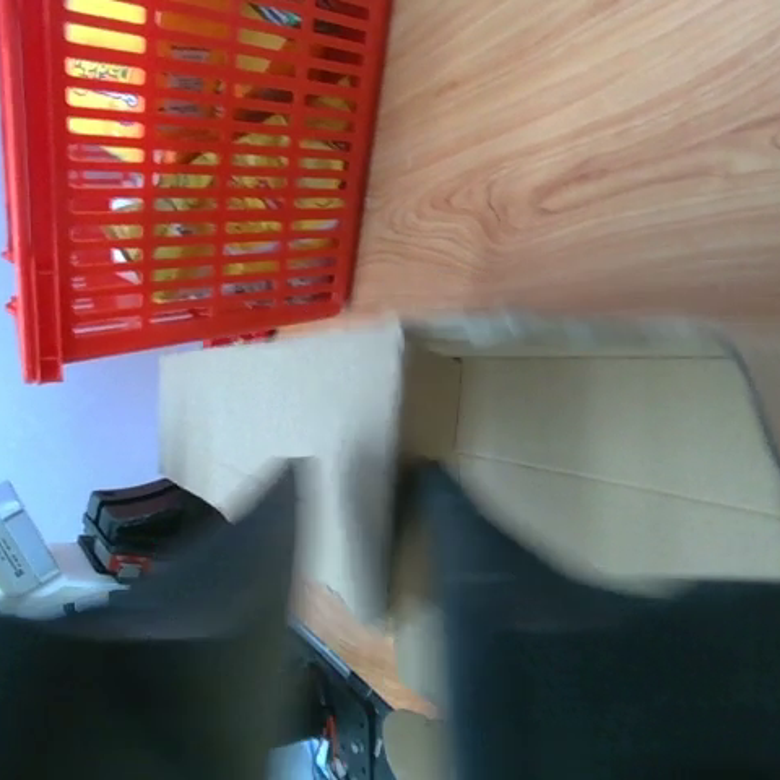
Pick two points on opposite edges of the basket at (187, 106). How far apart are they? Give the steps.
Actual span ≈ 23.8 cm
Opposite edges: (7, 190), (363, 190)
Apparent span = 363 − 7 = 356 px
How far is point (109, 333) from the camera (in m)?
0.461
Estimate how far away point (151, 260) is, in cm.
45.4
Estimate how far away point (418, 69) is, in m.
0.450
